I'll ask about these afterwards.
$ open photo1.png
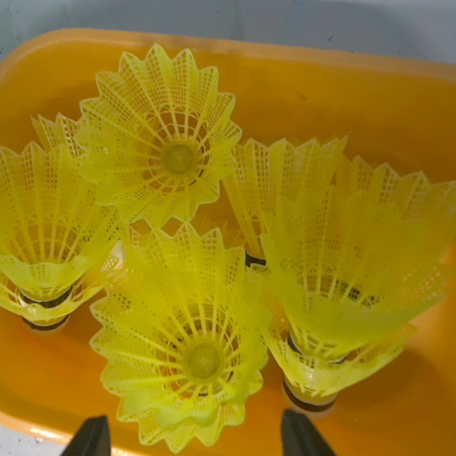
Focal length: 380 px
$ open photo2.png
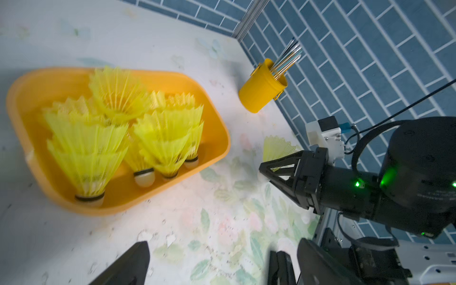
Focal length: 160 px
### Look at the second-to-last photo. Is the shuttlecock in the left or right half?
left

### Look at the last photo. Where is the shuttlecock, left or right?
left

